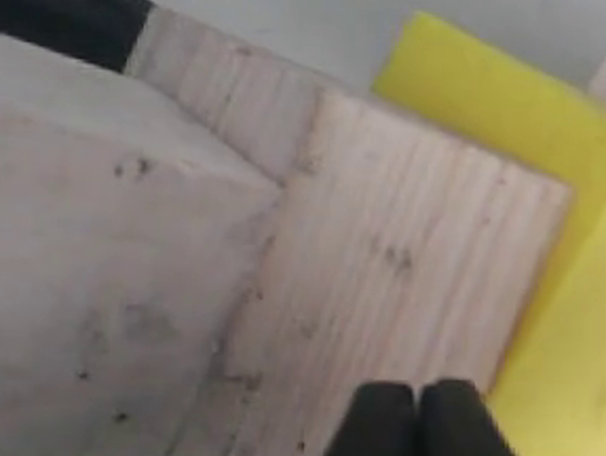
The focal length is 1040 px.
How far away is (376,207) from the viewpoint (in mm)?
130

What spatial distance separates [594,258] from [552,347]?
0.050 ft

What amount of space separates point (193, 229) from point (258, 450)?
0.118ft

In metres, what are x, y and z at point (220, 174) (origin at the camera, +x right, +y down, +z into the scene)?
(-0.009, -0.006, 0.118)

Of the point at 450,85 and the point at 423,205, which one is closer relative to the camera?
the point at 423,205

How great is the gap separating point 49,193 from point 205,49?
0.041 metres

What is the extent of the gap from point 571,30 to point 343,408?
0.229 meters

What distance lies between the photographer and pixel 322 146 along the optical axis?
0.123 meters

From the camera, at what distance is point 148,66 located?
0.150 metres

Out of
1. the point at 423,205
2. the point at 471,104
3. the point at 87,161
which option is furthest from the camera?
the point at 471,104

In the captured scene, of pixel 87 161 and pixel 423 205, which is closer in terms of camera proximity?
pixel 87 161

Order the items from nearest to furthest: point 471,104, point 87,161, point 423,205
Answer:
point 87,161 < point 423,205 < point 471,104

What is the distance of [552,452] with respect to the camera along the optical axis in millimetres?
164

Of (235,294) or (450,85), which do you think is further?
(450,85)

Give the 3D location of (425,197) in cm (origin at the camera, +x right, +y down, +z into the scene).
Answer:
(1.6, -0.4, 13.3)

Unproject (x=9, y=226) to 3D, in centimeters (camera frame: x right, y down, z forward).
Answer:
(-2.9, 0.0, 10.7)

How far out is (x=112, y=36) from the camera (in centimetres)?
24.9

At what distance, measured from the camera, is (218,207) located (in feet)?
0.389

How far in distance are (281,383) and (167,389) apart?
1.6 centimetres

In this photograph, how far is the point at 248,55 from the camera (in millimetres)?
134

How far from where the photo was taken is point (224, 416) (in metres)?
0.133

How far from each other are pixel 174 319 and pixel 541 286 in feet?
0.181

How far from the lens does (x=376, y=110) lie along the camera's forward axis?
126mm
